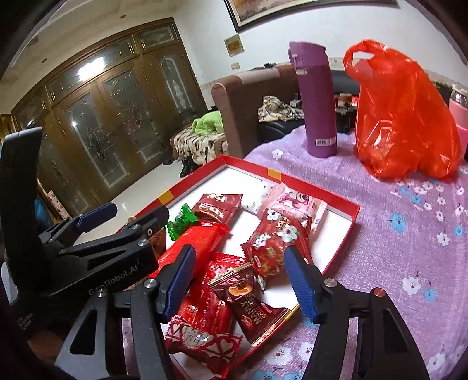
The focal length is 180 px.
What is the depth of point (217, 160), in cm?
33.8
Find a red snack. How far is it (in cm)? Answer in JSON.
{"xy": [216, 207], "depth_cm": 24.3}
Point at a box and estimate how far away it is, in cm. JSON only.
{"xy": [228, 174], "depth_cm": 33.1}
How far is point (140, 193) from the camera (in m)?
2.27
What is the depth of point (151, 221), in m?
0.13
